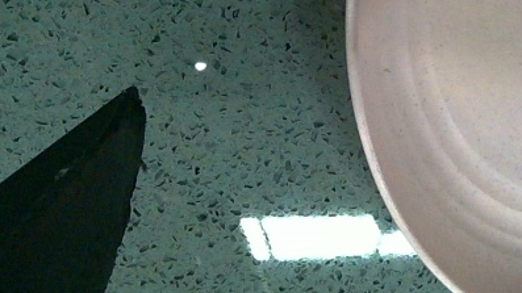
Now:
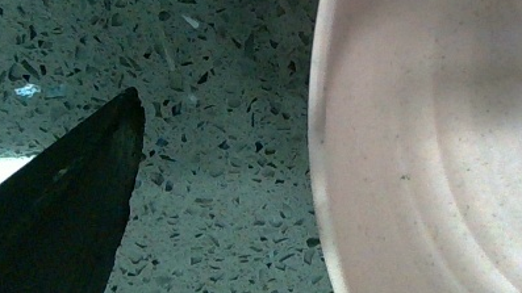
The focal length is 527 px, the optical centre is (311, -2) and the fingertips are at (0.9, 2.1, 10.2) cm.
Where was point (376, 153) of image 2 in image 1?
[371, 51]
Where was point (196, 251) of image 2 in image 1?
[236, 125]
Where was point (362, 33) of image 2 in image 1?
out of view
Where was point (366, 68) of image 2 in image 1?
out of view
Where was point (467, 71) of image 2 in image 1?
[428, 3]
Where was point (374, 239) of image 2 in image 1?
[372, 112]
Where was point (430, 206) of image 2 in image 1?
[402, 94]
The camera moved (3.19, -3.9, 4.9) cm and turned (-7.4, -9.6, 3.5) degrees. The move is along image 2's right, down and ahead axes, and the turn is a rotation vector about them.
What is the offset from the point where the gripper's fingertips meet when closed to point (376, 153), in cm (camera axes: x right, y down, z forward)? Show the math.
Same point in image 1: (371, 51)
Lens distortion: small
With the camera's turn undone = (371, 51) rotated by (7.4, 9.6, -3.5) degrees = (464, -23)
Parallax in y = -23 - 153 = -176 px
Pixels from centre = -23 - (-2) = -21 px
Depth = (focal length × move down - pixels from centre × move ahead) / parallax = (527 × (-3.9) - (-21) × 4.9) / (-176) = (-2055.3 - (-102.9)) / (-176) = -1952.4 / (-176) = 11.1 cm
Right of the camera = (x - centre x) × depth / focal length = (376 - 311) × 11.1 / 527 = 1.4 cm
Down from the camera = (y - centre y) × depth / focal length = (153 - (-2)) × 11.1 / 527 = 3.3 cm
Offset = (right, down, depth) - fingertips = (1.4, 3.3, 11.1) - (0.9, 2.1, 10.2) = (0.5, 1.2, 0.9) cm
If I closed now, would that point be between the fingertips? maybe
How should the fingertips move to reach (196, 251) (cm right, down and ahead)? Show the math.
Same point in image 1: (236, 125)
Lens distortion: small
With the camera's turn undone = (236, 125) rotated by (7.4, 9.6, -3.5) degrees = (331, 55)
Parallax in y = 55 - 251 = -196 px
Pixels from centre = 55 - (-2) = 57 px
Depth = (focal length × move down - pixels from centre × move ahead) / parallax = (527 × (-3.9) - 57 × 4.9) / (-196) = (-2055.3 - 279.3) / (-196) = -2334.6 / (-196) = 11.9 cm
Right of the camera = (x - centre x) × depth / focal length = (196 - 311) × 11.9 / 527 = -2.6 cm
Down from the camera = (y - centre y) × depth / focal length = (251 - (-2)) × 11.9 / 527 = 5.7 cm
Offset = (right, down, depth) - fingertips = (-2.6, 5.7, 11.9) - (0.9, 2.1, 10.2) = (-3.5, 3.6, 1.7) cm
If I closed now, would that point be between the fingertips? no
